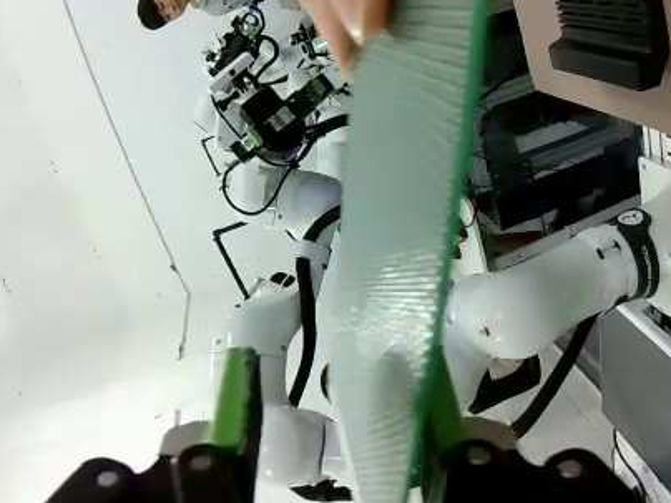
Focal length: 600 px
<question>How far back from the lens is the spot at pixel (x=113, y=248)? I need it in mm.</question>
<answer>5184 mm.</answer>
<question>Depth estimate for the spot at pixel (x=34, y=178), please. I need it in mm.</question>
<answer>Around 4714 mm.</answer>
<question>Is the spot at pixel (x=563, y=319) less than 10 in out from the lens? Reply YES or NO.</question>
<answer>NO</answer>
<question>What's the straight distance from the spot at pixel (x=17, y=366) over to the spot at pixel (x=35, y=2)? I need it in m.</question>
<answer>approx 3.31 m</answer>
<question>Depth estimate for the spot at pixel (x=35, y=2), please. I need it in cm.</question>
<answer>Roughly 415 cm from the viewpoint.</answer>
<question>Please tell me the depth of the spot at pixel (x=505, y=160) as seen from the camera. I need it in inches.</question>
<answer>Looks like 82 in.</answer>
